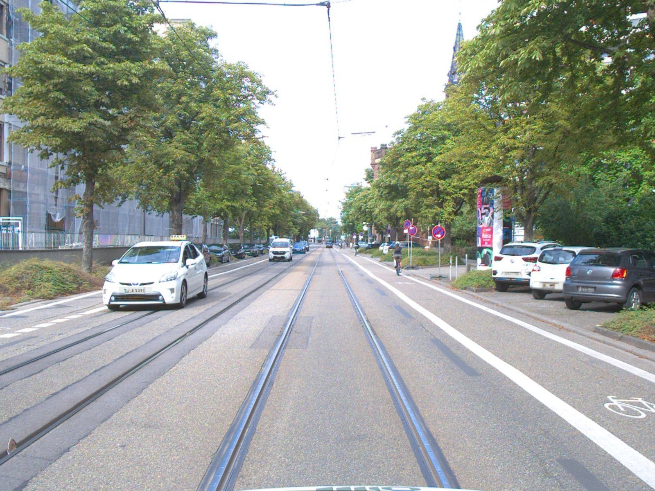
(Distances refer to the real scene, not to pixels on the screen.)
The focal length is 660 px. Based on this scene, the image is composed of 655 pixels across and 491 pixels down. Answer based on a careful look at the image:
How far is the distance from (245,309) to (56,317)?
13.0 feet

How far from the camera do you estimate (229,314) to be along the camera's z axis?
13932mm

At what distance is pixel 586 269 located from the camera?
50.7ft

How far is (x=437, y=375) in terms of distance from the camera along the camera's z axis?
25.1ft

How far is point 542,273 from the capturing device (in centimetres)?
1868

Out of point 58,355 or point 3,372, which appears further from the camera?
point 58,355

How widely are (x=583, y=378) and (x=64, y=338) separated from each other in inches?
303

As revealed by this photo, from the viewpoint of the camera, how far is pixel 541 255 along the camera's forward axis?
19.0 m

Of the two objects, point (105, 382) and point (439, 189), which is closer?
point (105, 382)

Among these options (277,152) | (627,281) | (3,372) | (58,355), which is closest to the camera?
(3,372)

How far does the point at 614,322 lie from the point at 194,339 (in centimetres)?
731

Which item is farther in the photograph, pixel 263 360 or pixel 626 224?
pixel 626 224

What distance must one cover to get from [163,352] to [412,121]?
3704cm

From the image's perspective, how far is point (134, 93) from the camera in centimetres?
2576

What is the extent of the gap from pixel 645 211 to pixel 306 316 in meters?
19.3

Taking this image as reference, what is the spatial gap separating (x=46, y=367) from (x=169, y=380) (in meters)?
1.72

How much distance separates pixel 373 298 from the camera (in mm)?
18457

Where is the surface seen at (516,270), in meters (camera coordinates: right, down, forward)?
(6.09, 0.76, 21.30)

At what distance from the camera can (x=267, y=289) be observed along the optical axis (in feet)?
70.9

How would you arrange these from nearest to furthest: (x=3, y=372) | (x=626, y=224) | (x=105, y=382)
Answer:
(x=105, y=382), (x=3, y=372), (x=626, y=224)

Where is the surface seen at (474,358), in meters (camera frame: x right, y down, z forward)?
(1.98, 1.46, 8.93)

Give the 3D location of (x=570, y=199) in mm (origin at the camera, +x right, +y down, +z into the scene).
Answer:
(11796, -2138, 32005)

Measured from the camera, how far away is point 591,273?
15364 mm
